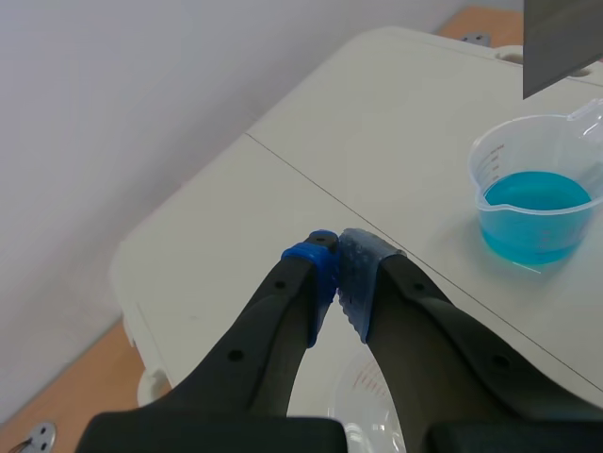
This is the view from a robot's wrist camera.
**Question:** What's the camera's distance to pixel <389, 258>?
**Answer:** ~8.8 cm

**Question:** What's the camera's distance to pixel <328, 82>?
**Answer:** ~53.2 cm

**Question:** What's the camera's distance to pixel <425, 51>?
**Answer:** ~48.8 cm

